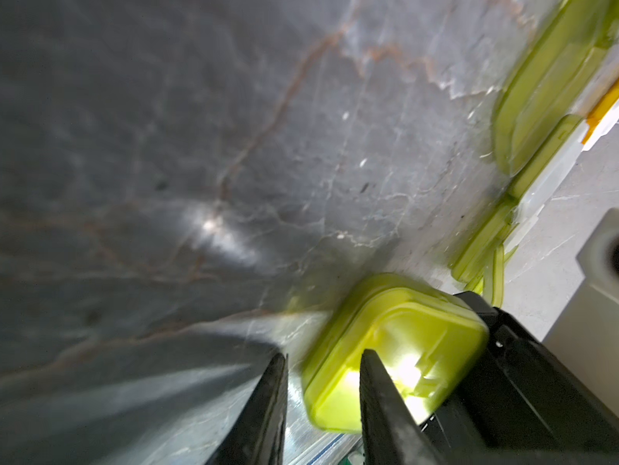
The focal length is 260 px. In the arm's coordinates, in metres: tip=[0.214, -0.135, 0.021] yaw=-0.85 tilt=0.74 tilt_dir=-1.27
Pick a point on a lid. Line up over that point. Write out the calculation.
Lid: at (578, 16)
Spot straight below the gripper: (323, 369)
Gap right in the picture ≈ 0.120 m
Gap up in the picture ≈ 0.089 m
Picture right, in the arm's axes = (cos(yaw), sin(yaw)) = (cos(-0.85), sin(-0.85)) = (0.660, -0.751)
Picture up, in the arm's axes = (-sin(yaw), cos(yaw)) = (0.751, 0.660)
Move = gap right × picture right + gap up × picture up = 0.120 × (0.660, -0.751) + 0.089 × (0.751, 0.660) = (0.146, -0.031) m
Goal = tip + move = (0.214, -0.135) + (0.146, -0.031) = (0.360, -0.166) m
Length of the move = √(0.146² + (-0.031)²) = 0.149 m
Already lined up (within 0.02 m)? 0.149 ≥ 0.02, so no
